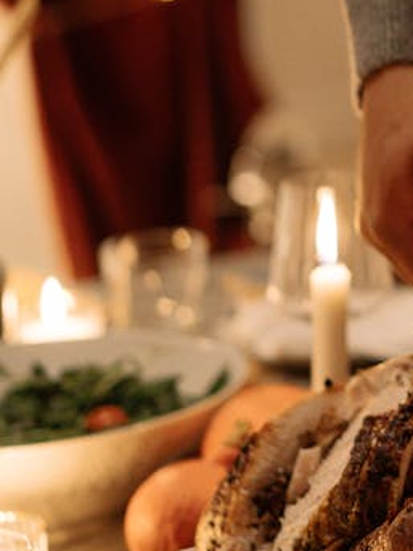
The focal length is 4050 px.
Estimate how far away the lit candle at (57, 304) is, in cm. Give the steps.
Opposite edges: (8, 308), (102, 308)
True size ≈ 7.3 cm
Apparent size = 102 − 8 = 94 px
Depth = focal length × true size / apparent size = 4050 × 7.3 / 94 = 314.5 cm
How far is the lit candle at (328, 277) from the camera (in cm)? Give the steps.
Opposite edges: (330, 186), (328, 388)
True size ≈ 14.4 cm
Apparent size = √((330 − 328)² + (388 − 186)²) = 202 px
Depth = focal length × true size / apparent size = 4050 × 14.4 / 202 = 288.7 cm
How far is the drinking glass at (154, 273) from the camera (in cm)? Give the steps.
Opposite edges: (100, 279), (209, 279)
True size ≈ 8.8 cm
Apparent size = 209 − 100 = 109 px
Depth = focal length × true size / apparent size = 4050 × 8.8 / 109 = 327.0 cm
